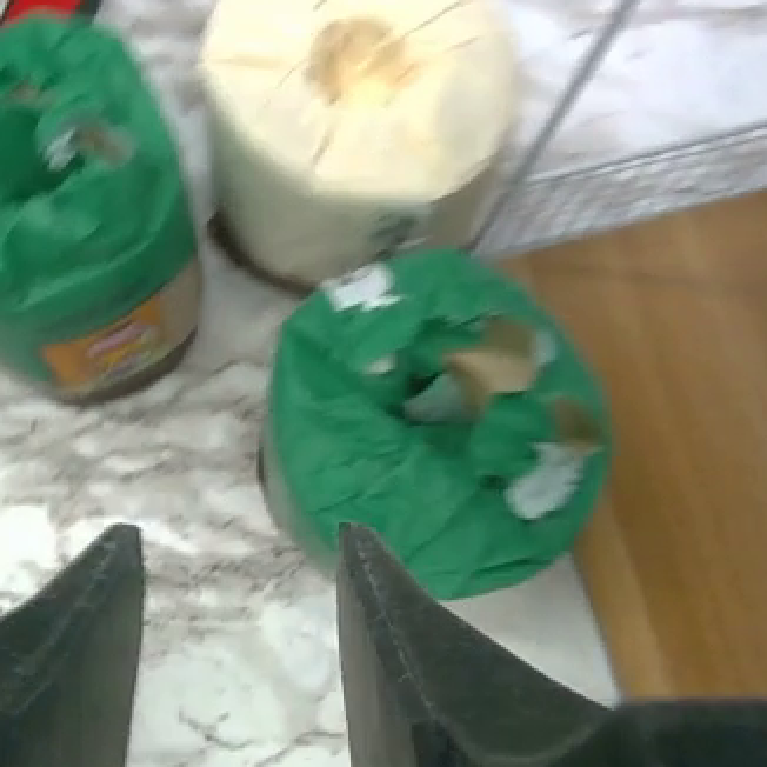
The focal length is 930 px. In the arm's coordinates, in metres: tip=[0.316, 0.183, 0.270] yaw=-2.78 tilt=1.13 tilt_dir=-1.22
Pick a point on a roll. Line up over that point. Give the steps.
Roll: at (358, 67)
Going straight down, the gripper lands at: (262, 623)
Gap right in the image ~ 0.038 m
Gap up in the image ~ 0.195 m
Image right, in the arm's axes = (cos(yaw), sin(yaw)) = (cos(-2.78), sin(-2.78)) = (-0.935, -0.354)
Image up, in the arm's axes = (-sin(yaw), cos(yaw)) = (0.354, -0.935)
Move = gap right * image right + gap up * image up = 0.038 * (-0.935, -0.354) + 0.195 * (0.354, -0.935) = (0.033, -0.196) m
Goal = tip + move = (0.316, 0.183) + (0.033, -0.196) = (0.349, -0.013) m
Length of the move = sqrt(0.033**2 + (-0.196)**2) = 0.199 m
Lined up before moving (within 0.02 m)? 0.199 >= 0.02, so no
